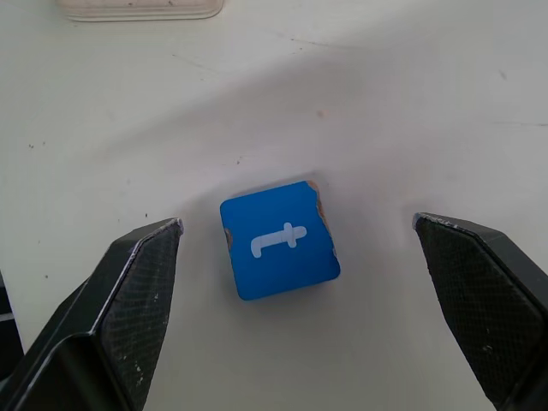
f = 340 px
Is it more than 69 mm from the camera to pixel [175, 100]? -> yes
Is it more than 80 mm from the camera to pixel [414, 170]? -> yes
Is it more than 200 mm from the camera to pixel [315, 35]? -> no
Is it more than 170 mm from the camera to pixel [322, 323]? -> no
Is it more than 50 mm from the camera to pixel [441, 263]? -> yes
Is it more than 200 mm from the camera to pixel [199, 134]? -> no
